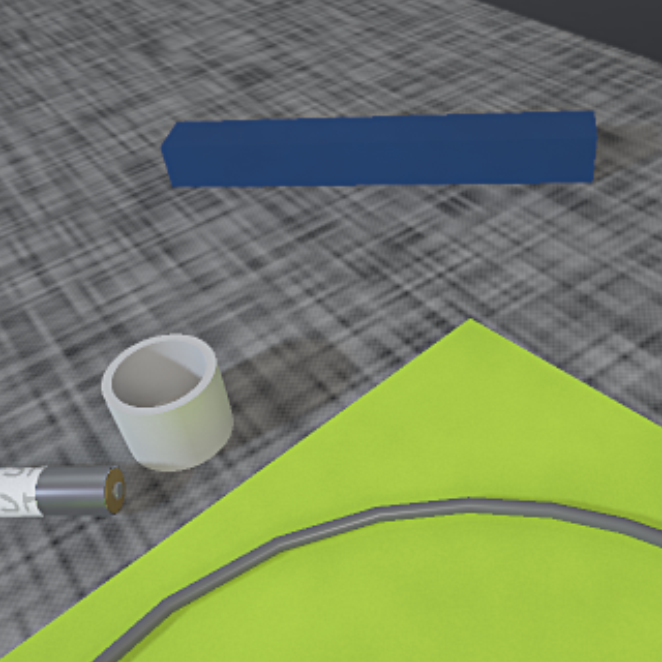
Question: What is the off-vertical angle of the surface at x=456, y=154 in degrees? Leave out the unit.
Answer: 0

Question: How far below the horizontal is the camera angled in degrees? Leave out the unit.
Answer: 40

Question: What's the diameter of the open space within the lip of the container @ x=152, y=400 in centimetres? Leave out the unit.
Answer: 2.9

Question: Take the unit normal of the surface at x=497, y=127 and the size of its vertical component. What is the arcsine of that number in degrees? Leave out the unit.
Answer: 90

